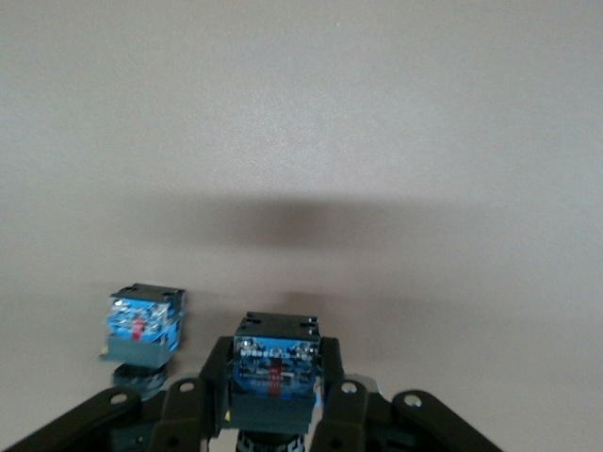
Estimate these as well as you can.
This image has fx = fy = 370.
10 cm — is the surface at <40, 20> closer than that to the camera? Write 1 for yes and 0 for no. 0
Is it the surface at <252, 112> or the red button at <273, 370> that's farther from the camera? The surface at <252, 112>.
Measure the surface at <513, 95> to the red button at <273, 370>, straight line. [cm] 19.7 cm.
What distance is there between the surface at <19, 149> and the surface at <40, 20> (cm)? 7.5 cm.
